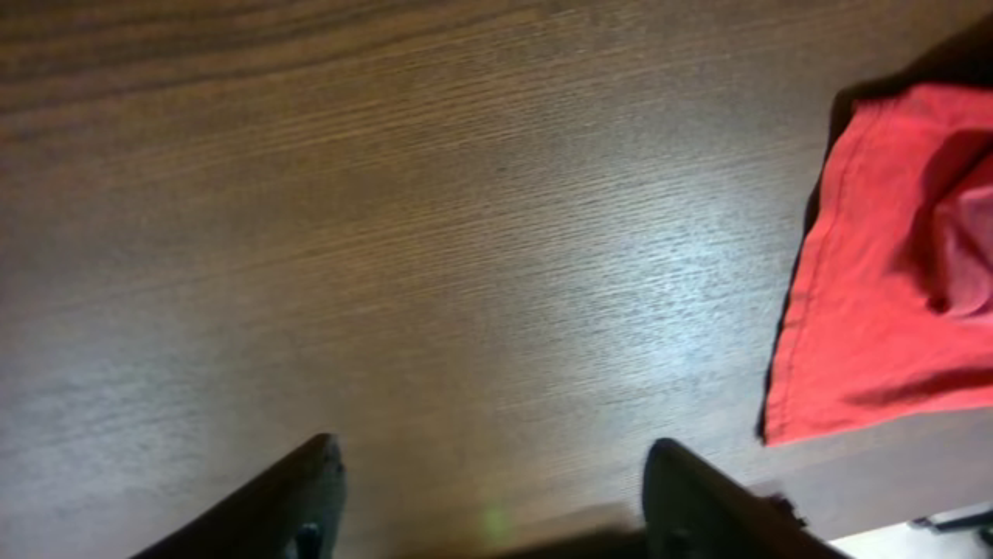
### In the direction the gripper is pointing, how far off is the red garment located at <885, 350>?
167 millimetres

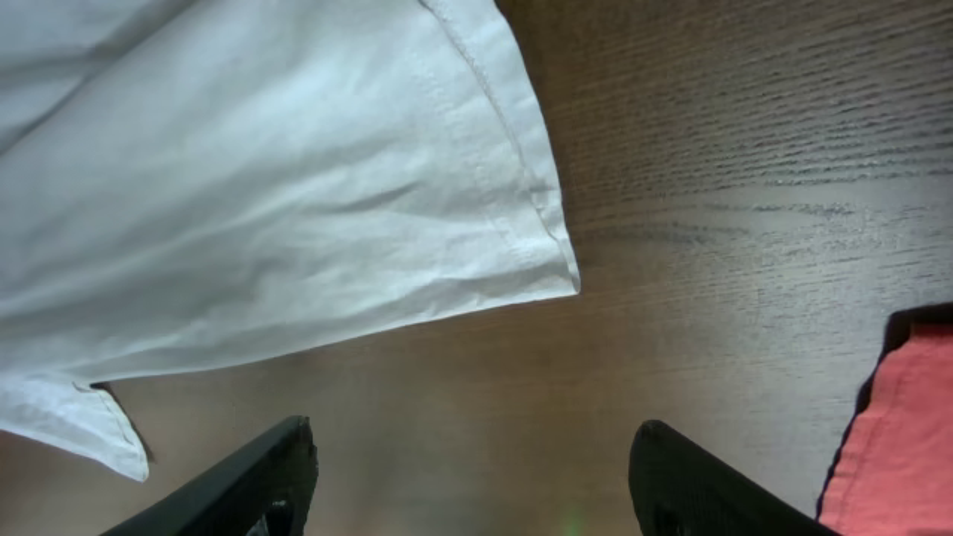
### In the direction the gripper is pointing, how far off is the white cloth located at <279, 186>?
136 millimetres

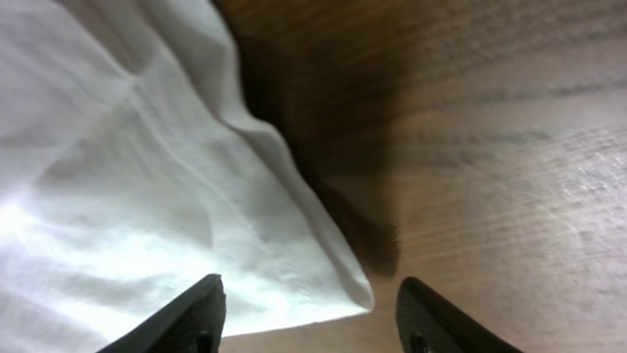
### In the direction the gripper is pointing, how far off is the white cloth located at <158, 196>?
25 millimetres

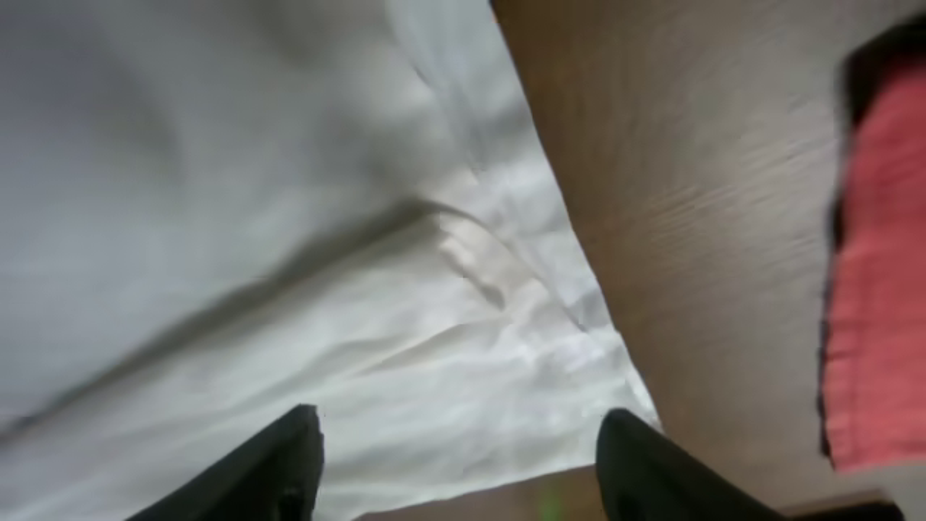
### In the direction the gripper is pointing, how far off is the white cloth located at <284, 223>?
67 millimetres

